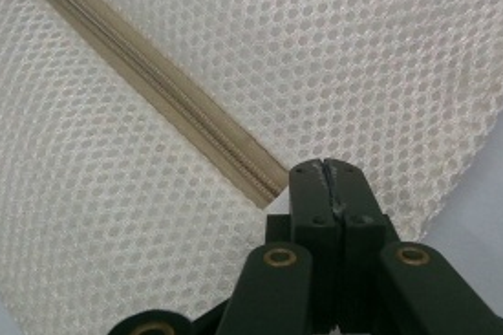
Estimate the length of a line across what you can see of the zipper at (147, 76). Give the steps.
Real span: about 1.3 cm
Opposite edges: (136, 88), (167, 56)
Span in pixels = sqrt((167 - 136)^2 + (88 - 56)^2) = 45 px
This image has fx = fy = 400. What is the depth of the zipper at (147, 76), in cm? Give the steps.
Distance from the camera = focal length * real span / span in pixels = 400 * 1.3 / 45 = 11.6 cm
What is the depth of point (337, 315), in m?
0.077
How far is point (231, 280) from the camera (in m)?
0.089
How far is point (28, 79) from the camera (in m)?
0.118
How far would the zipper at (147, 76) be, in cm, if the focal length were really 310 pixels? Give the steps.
Distance from the camera = focal length * real span / span in pixels = 310 * 1.3 / 45 = 9.0 cm
